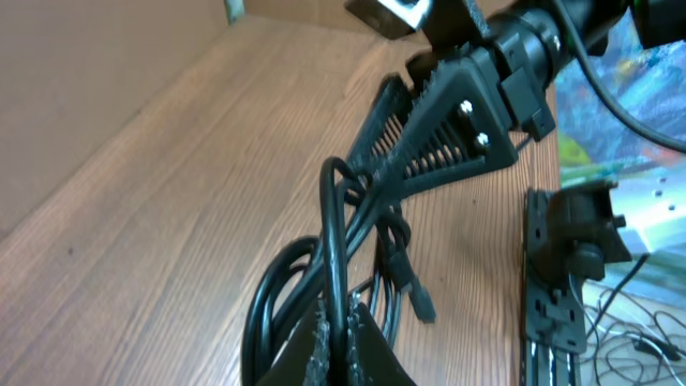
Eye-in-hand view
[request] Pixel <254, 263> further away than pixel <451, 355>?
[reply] yes
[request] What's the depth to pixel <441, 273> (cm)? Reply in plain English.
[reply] Pixel <441, 273> is at a depth of 49.3 cm.
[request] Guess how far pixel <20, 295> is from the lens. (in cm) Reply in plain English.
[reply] The camera is separated from pixel <20, 295> by 46.7 cm.
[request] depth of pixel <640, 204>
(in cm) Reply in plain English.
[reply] The estimated depth of pixel <640, 204> from the camera is 33.3 cm.
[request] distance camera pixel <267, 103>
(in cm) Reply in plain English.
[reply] The camera's distance to pixel <267, 103> comes out to 71.5 cm.
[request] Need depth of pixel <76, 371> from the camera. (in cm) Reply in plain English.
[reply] The depth of pixel <76, 371> is 41.2 cm.
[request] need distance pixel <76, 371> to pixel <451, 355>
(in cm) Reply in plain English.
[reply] In the real scene, pixel <76, 371> and pixel <451, 355> are separated by 45.2 cm, point to point.
